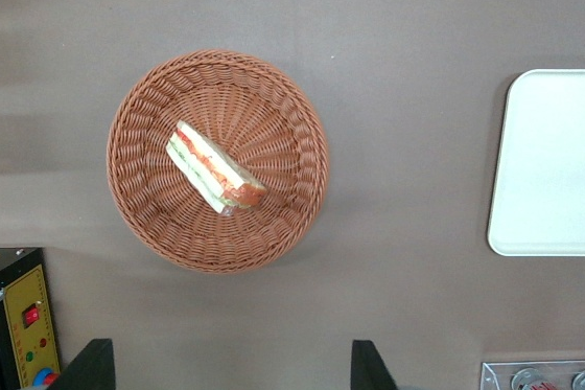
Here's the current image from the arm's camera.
### How far left or right of the fingertips is the basket at (232,95) in centimeters? Round it.
About 3 cm left, I think.

### depth from camera for the basket at (232,95)
In centimeters, please. Round it.
Estimated at 55 cm.

### gripper cam: up or down to line up with the basket at (232,95)?
It's up.

